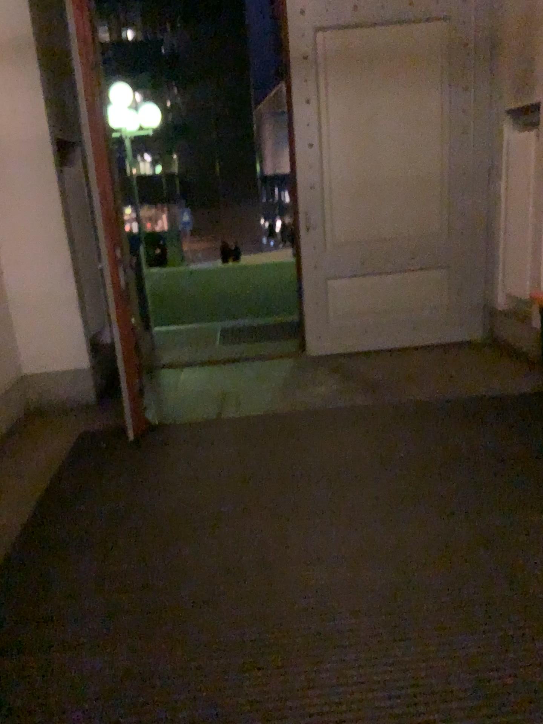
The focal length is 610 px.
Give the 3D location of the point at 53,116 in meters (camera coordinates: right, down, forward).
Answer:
(-1.41, -1.55, 3.94)

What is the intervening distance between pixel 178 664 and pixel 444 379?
302cm

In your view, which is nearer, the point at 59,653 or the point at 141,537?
the point at 59,653

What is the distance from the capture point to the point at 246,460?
339cm

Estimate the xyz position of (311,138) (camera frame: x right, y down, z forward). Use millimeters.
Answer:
(314, -1658, 4676)

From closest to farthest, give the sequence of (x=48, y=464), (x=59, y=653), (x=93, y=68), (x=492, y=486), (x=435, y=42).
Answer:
(x=59, y=653) < (x=492, y=486) < (x=93, y=68) < (x=48, y=464) < (x=435, y=42)

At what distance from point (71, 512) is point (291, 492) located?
1090mm

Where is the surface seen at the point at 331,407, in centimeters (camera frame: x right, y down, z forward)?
(41, 36, 408)

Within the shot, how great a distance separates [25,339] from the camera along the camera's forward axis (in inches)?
165

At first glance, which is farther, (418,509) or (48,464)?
(48,464)

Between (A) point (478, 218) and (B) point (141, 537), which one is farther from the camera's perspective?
(A) point (478, 218)

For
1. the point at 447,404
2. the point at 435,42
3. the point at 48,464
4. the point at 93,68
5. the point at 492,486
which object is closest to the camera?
the point at 492,486

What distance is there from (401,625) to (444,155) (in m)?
3.72

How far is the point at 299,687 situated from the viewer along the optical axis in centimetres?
185

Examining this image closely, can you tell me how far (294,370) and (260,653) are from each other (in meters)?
3.02

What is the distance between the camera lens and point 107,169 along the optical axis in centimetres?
330

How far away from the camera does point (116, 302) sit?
3.46 m

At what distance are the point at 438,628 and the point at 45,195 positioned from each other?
3427 millimetres

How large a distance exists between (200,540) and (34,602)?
702 mm

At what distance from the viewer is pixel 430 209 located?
4.84 meters

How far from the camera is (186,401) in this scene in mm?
4371

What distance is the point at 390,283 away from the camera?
16.4 feet

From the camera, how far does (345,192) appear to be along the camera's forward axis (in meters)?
4.77
